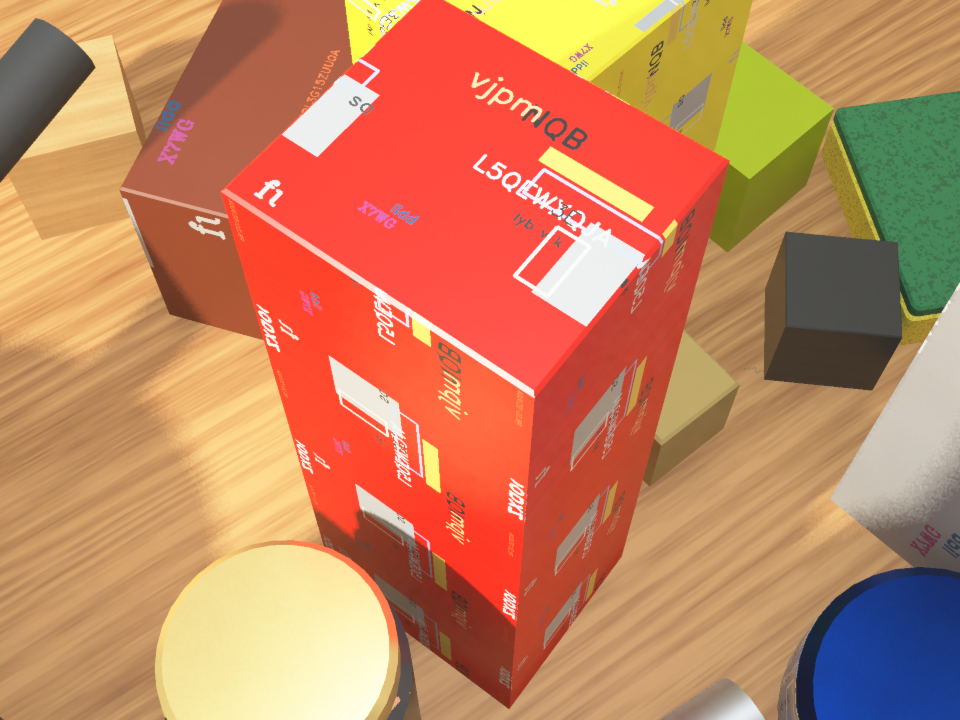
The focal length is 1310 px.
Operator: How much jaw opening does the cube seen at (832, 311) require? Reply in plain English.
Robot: Roughly 4.9 centimetres.
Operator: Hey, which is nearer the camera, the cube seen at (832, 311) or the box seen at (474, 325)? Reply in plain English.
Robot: The box is nearer.
